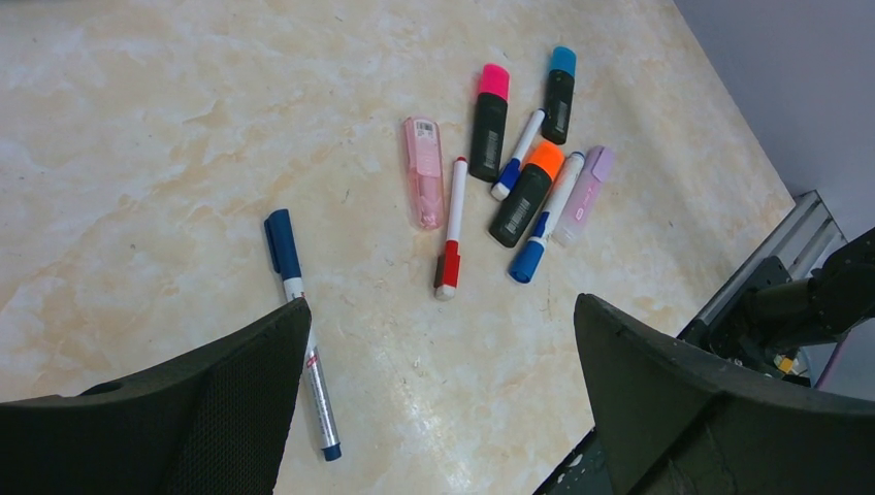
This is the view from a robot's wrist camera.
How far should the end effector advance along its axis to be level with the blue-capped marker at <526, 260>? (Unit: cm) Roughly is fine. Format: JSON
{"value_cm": 13}
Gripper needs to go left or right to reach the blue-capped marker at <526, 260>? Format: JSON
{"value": "right"}
